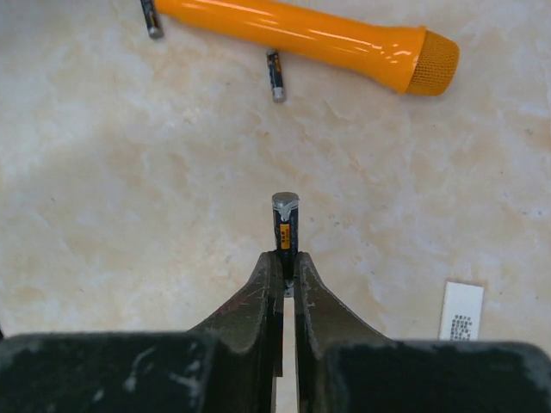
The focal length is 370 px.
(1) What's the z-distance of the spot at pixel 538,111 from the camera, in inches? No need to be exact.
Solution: I'd estimate 11 inches.
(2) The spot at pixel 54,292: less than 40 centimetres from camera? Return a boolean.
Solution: True
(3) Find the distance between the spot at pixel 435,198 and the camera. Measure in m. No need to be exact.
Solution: Depth: 0.29 metres.
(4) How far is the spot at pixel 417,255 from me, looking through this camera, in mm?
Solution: Roughly 282 millimetres.
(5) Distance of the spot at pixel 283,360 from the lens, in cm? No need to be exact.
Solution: Approximately 28 centimetres.
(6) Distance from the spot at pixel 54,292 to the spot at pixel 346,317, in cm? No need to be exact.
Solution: Around 28 centimetres.
